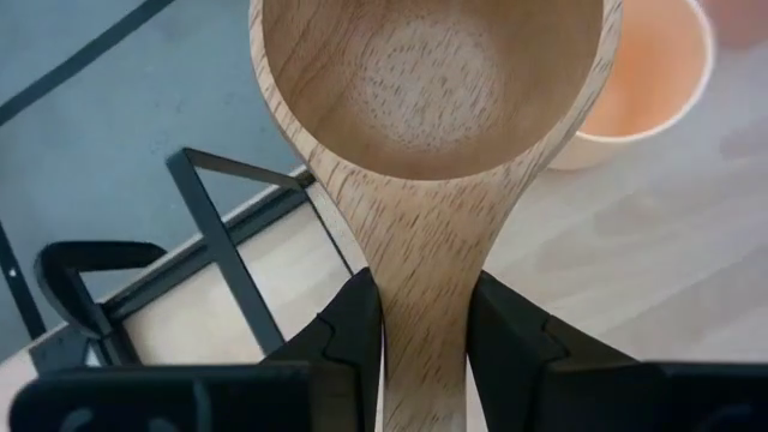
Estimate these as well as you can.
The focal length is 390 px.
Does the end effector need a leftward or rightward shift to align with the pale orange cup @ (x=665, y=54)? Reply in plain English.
To center on the pale orange cup @ (x=665, y=54), the arm must translate right.
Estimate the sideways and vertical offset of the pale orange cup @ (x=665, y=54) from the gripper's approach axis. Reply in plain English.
To line the gripper up with the pale orange cup @ (x=665, y=54) in its own frame, it should move 13 cm right and 7 cm up.
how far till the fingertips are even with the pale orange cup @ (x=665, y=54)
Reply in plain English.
Ignoring sideways offset, the pale orange cup @ (x=665, y=54) is ahead of the fingertips along the tool axis by 12 cm.
